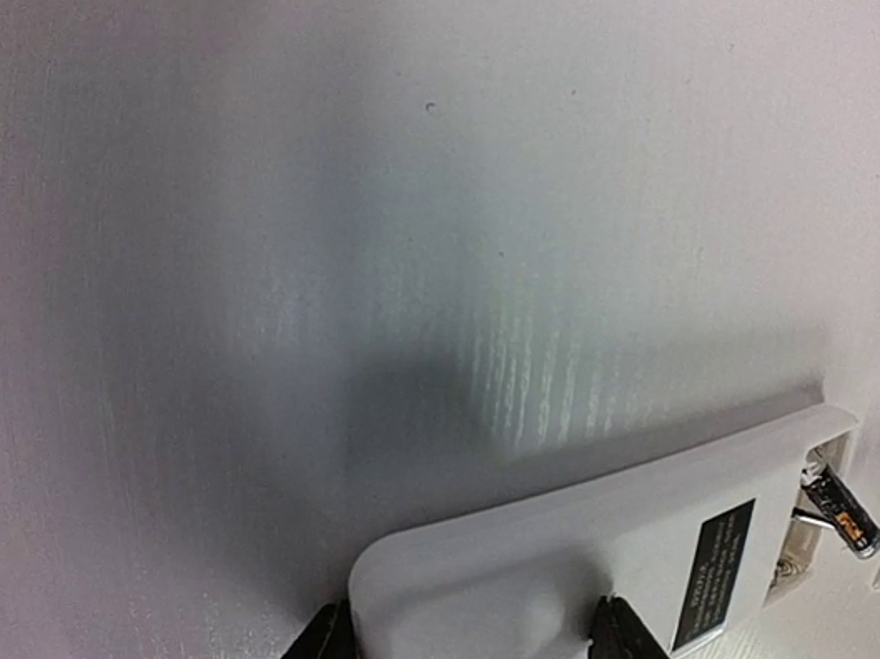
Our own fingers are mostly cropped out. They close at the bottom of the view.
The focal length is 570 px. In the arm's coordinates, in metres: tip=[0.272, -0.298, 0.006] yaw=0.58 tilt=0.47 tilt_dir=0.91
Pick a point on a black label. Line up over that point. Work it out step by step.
Black label: pixel (724, 533)
Spot straight below the gripper: (472, 632)
Error right in the image ≈ 0.052 m
Error up in the image ≈ 0.010 m
Image right, in the arm's axes = (cos(yaw), sin(yaw)) = (cos(0.58), sin(0.58)) = (0.836, 0.548)
Image up, in the arm's axes = (-sin(yaw), cos(yaw)) = (-0.548, 0.836)
Move = error right * image right + error up * image up = 0.052 * (0.836, 0.548) + 0.010 * (-0.548, 0.836) = (0.038, 0.037) m
Target = tip + move = (0.272, -0.298) + (0.038, 0.037) = (0.310, -0.261) m
Distance to move = sqrt(0.038^2 + 0.037^2) = 0.053 m
Lined up to begin with (within 0.02 m)? 0.053 >= 0.02, so no
